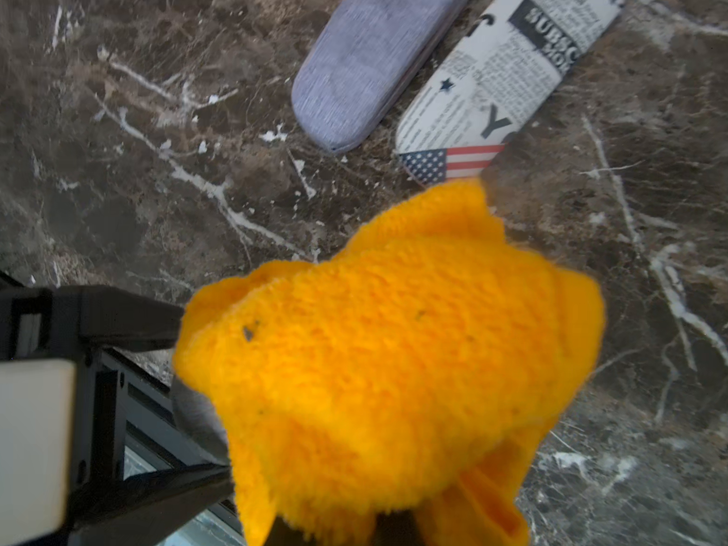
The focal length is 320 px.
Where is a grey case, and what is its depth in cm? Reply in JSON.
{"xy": [382, 34], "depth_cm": 20.1}
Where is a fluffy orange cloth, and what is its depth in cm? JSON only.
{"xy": [391, 369], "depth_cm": 6.0}
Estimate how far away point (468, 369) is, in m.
0.061
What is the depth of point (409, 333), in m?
0.061
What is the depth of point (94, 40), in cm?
31.1
